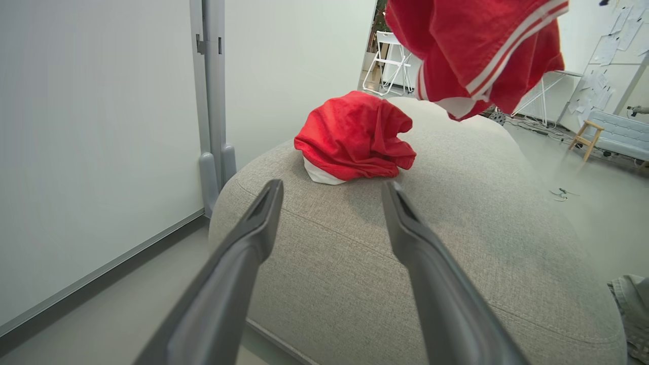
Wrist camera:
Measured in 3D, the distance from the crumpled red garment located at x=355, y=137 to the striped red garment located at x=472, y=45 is 154 mm.
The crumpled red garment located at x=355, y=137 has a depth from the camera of 319 mm.
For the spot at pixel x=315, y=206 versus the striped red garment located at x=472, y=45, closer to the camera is the striped red garment located at x=472, y=45.
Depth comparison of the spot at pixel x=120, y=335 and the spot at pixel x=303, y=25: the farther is the spot at pixel x=303, y=25.
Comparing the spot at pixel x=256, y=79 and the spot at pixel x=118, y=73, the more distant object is the spot at pixel x=256, y=79.
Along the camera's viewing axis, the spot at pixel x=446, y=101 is 256 mm out.
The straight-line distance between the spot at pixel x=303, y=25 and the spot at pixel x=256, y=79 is 259 mm.
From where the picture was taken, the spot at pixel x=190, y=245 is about 630 mm away.
